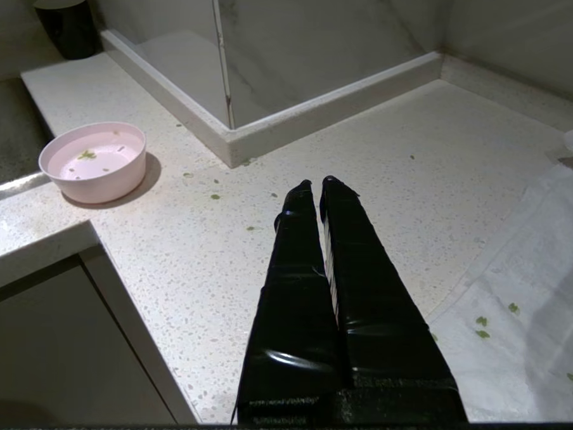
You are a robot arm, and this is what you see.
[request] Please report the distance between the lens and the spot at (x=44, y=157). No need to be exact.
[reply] Around 484 millimeters.
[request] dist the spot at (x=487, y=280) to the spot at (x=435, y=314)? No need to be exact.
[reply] Around 69 millimeters.
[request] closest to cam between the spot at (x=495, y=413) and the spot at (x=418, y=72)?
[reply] The spot at (x=495, y=413).
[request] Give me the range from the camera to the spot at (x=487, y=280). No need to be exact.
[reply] Around 384 millimeters.
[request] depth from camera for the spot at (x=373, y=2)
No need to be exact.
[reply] Around 537 millimeters.
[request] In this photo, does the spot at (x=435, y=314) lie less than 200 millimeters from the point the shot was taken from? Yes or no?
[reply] No.
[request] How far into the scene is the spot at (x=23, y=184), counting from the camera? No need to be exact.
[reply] Around 846 millimeters.
